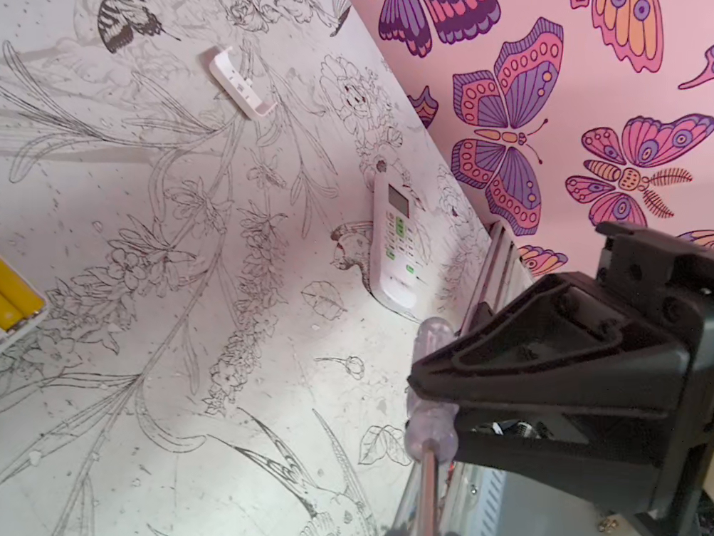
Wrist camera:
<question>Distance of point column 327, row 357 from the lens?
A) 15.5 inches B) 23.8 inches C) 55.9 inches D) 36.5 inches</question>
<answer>A)</answer>
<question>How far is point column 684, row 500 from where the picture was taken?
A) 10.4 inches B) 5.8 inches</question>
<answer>B)</answer>
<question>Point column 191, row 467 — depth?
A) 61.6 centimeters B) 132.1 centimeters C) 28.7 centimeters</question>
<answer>C)</answer>
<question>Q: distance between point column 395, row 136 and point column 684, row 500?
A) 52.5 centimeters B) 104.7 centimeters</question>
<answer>A)</answer>
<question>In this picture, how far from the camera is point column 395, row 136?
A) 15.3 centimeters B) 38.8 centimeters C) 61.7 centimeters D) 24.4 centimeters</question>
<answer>C)</answer>
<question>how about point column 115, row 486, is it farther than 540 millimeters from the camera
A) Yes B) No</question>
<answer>B)</answer>
